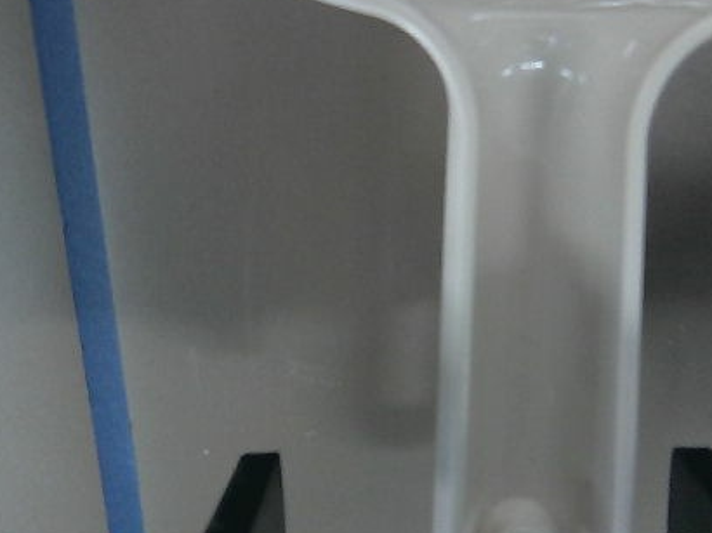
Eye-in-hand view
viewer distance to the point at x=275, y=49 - 0.19 meters
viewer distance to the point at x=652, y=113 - 0.19 meters
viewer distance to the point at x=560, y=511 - 0.18 meters
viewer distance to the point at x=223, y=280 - 0.21 meters
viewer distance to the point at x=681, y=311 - 0.20 meters
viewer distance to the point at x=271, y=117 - 0.19 meters
